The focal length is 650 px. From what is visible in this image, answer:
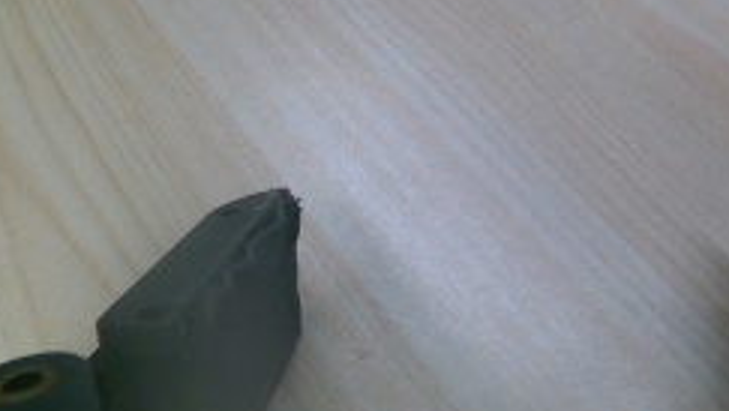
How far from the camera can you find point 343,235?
0.12 metres

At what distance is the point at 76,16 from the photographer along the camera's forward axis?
0.15 metres

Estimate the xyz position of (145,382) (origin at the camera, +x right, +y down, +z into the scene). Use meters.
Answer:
(-0.020, 0.016, 0.065)

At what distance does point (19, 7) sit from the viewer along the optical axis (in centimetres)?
15.3

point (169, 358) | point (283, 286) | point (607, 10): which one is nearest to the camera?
point (169, 358)

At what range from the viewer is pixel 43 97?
139mm

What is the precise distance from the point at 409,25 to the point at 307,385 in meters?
0.07

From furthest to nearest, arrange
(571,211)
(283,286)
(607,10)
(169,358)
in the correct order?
(607,10) > (571,211) > (283,286) > (169,358)

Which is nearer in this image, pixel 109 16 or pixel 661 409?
pixel 661 409

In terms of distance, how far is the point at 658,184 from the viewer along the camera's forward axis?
0.362 ft

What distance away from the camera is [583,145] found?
11.6 cm

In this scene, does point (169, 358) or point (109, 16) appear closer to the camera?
point (169, 358)

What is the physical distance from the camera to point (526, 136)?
0.391 feet

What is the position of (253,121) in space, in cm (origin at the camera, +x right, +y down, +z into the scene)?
(-2.0, -1.6, 12.9)

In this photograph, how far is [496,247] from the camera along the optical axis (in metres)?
0.11

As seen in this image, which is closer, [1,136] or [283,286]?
[283,286]

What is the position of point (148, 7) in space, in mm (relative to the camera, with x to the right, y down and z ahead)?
(-45, -43, 148)

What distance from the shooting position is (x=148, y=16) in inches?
5.76

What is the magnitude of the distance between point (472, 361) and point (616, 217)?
3.6 cm

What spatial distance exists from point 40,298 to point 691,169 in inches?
4.50

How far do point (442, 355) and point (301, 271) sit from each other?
0.092 ft

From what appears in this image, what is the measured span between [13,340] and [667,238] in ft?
0.36

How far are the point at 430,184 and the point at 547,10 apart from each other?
0.160 ft
